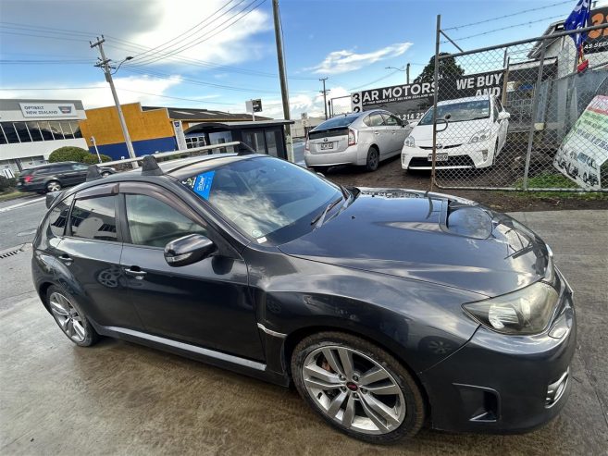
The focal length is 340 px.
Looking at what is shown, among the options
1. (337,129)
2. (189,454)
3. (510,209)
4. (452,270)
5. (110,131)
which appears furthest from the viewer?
(110,131)

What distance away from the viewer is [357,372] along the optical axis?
1.83m

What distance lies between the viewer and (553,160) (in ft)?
23.5

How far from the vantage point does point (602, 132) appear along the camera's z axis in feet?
16.8

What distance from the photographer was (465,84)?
1555cm

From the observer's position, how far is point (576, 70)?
8070mm

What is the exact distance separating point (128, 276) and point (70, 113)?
45.0 m

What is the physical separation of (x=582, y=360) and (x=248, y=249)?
2.29 metres

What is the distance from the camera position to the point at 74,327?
3244mm

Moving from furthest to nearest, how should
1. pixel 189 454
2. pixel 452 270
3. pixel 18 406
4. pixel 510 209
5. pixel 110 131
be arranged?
pixel 110 131
pixel 510 209
pixel 18 406
pixel 189 454
pixel 452 270

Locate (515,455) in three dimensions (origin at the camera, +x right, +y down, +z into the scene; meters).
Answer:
(1.08, 1.16, 1.74)

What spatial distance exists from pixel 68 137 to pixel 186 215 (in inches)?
1785

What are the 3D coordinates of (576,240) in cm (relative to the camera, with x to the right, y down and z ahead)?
(310, 14, 388)

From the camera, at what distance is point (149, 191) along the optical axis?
2377 millimetres

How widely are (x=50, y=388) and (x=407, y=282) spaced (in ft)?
9.73

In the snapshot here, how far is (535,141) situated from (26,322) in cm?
1195

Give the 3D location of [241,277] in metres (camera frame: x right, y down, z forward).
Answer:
(-0.36, 0.29, 1.99)

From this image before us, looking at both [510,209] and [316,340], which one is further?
[510,209]

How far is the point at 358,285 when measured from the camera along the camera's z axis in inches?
67.0

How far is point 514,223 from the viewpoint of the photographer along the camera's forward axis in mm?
2354

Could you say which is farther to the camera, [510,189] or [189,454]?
[510,189]

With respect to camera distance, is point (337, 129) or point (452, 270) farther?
point (337, 129)

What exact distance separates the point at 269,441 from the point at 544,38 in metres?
5.73
